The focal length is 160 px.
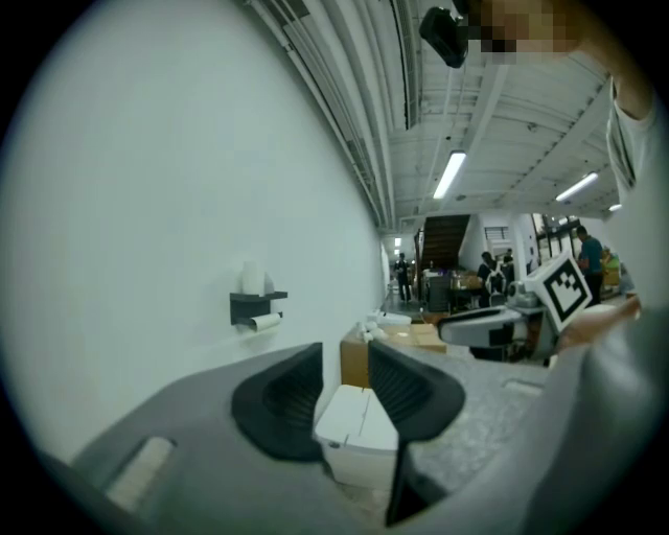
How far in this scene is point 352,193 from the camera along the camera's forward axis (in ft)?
6.221

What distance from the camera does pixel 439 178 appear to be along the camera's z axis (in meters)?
2.112

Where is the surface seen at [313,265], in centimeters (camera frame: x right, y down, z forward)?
(-14.1, 0.0, 91.5)

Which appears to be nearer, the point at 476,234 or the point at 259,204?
the point at 259,204

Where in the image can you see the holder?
(258, 304)

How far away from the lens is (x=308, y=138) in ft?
2.971

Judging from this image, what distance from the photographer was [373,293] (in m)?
2.857

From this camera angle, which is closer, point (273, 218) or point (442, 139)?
point (273, 218)

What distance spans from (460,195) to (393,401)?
3601 millimetres

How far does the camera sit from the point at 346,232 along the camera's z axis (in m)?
1.563

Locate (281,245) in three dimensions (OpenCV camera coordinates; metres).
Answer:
(-0.243, -0.092, 0.667)

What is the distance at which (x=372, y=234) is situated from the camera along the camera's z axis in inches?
125.09

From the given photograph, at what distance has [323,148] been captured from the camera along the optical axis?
112.9 cm

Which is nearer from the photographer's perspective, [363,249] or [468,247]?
[363,249]

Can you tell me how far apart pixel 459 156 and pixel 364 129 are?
118.5cm

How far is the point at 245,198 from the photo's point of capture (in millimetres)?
480

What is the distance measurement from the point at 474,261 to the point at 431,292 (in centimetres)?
143.1

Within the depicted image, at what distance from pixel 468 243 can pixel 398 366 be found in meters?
4.738
